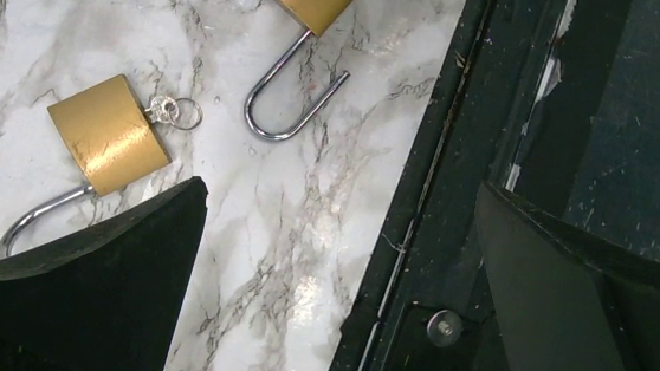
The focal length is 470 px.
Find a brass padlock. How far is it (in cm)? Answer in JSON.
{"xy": [103, 124], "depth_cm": 29.6}
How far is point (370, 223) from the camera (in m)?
0.36
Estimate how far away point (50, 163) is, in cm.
30.5
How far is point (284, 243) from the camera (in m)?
0.35
